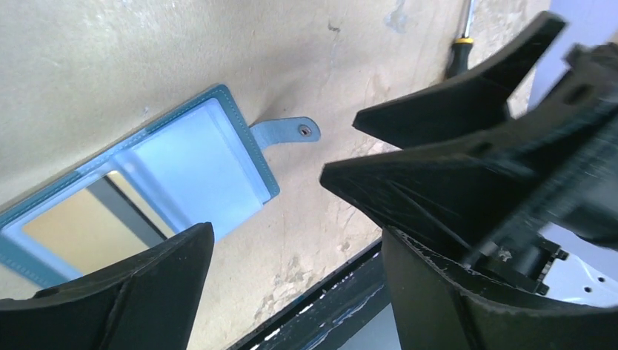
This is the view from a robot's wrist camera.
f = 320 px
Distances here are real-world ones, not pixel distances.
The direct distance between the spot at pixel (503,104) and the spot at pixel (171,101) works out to 200 millimetres.
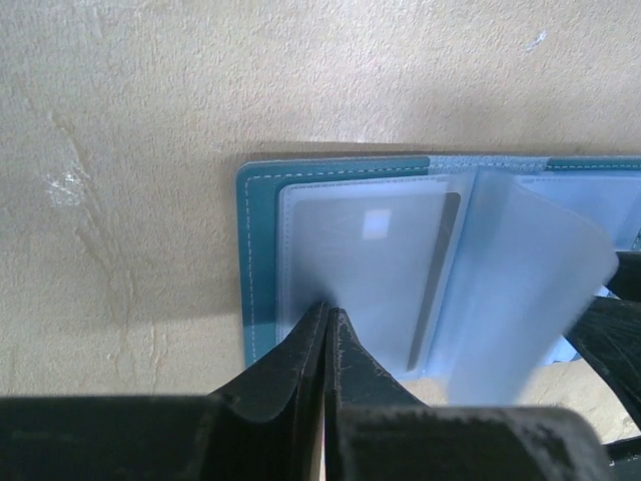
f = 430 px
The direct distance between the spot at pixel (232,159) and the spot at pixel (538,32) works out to 96 millimetres.
